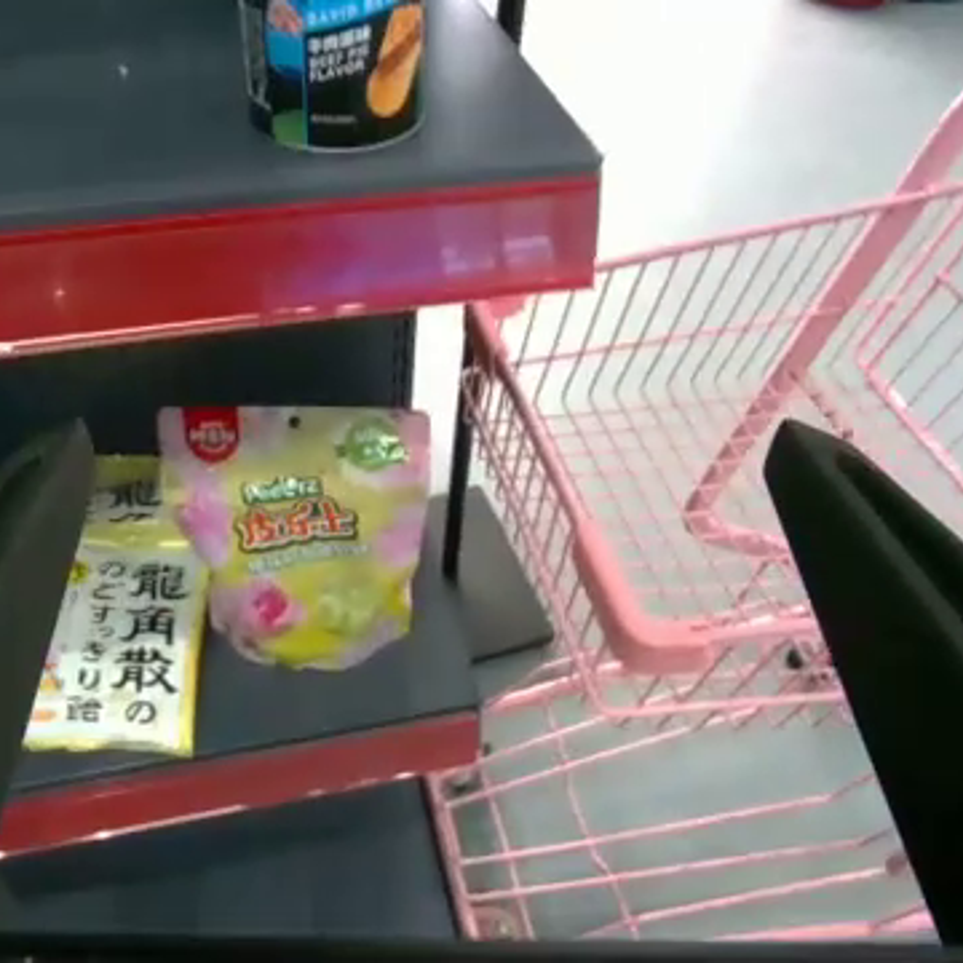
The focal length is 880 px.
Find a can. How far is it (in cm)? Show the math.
Location: (335, 52)
Endpoints: (247, 74), (418, 74)
Size in the image = 418 - 247 = 171 px
True size: about 5.9 cm
Distance = focal length * true size / size in the image = 880 * 5.9 / 171 = 30.4 cm
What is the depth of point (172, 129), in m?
0.323
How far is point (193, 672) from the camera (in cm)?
65.0
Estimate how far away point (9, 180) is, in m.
0.293
